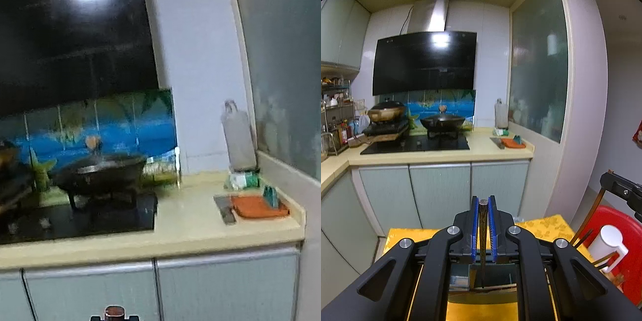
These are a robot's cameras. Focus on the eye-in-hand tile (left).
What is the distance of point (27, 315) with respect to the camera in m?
0.890

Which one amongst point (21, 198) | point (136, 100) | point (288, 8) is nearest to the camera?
point (288, 8)

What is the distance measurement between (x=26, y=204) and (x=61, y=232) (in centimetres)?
45.6

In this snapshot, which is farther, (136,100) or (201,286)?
(136,100)

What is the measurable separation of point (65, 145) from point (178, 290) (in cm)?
77.7

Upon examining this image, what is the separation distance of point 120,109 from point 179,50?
329mm

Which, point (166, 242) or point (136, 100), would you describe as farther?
point (136, 100)

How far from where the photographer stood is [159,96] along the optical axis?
4.464 feet

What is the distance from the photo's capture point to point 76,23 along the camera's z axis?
1189 mm

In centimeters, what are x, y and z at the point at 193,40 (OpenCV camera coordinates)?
(13.6, -47.5, 133.1)

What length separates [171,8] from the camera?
1314 millimetres

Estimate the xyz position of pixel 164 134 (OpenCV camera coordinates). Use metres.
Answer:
(0.015, -0.102, 1.380)

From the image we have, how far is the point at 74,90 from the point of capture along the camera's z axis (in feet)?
4.037

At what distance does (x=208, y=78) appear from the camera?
1.352 m

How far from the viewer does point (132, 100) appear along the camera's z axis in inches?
53.63

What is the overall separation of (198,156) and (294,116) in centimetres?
54.7

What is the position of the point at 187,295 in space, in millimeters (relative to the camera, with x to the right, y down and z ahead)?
(76, 346, 874)

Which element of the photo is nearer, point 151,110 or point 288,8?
point 288,8

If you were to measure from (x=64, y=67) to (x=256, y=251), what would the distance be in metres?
0.880

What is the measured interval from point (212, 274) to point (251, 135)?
1.882 ft

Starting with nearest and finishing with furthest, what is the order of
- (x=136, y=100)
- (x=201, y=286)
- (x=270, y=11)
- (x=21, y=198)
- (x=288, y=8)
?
(x=288, y=8), (x=201, y=286), (x=270, y=11), (x=21, y=198), (x=136, y=100)

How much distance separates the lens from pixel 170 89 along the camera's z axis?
4.452 feet

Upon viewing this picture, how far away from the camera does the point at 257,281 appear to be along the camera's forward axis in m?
0.867
